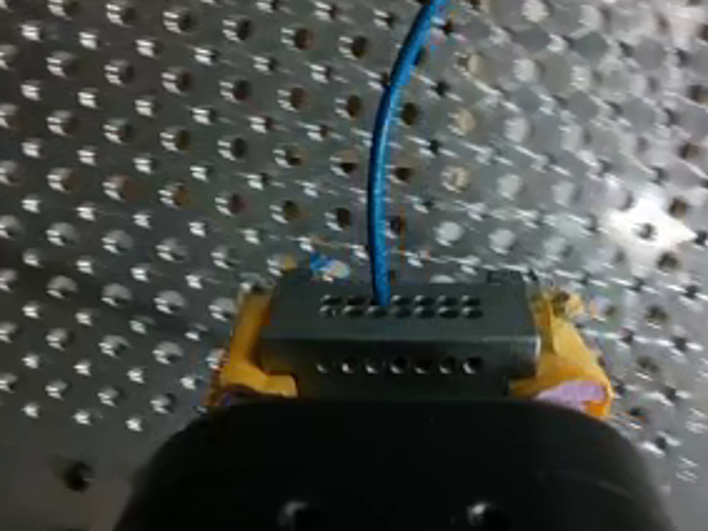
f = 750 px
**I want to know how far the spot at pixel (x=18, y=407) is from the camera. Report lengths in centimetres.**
roughly 30.1 cm

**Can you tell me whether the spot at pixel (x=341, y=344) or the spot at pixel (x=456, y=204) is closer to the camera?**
the spot at pixel (x=341, y=344)

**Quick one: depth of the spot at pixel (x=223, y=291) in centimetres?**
roughly 29.2 cm

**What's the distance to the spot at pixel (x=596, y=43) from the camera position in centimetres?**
roughly 26.6 cm

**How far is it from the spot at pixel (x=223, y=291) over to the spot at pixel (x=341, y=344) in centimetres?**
roughly 17.9 cm

